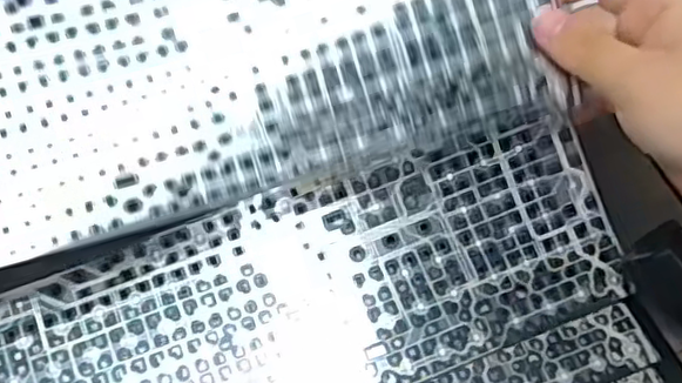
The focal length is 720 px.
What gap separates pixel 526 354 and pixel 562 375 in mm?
20

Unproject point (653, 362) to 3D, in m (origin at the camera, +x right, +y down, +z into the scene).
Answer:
(0.156, 0.086, 0.364)

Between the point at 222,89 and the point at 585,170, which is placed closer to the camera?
the point at 222,89

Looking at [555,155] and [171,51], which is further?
[555,155]

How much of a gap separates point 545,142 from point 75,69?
238mm

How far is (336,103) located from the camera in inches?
13.95

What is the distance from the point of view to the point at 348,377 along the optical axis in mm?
347

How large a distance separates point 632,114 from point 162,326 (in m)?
0.243

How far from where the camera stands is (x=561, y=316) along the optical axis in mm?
373

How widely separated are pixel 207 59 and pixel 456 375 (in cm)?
19.6

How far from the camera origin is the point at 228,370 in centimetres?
34.3

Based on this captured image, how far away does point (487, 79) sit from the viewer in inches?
14.11

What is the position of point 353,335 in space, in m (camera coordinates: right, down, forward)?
(0.006, 0.073, 0.357)

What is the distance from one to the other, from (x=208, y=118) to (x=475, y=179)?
5.64 inches

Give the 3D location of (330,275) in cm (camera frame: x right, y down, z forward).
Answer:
(-0.6, 4.4, 36.7)

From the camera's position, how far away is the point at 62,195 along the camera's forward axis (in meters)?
0.325

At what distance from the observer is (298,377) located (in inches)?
13.54

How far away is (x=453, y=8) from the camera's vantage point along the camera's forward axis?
358 mm

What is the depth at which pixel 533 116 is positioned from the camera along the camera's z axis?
1.244ft

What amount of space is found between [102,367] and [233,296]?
0.072m
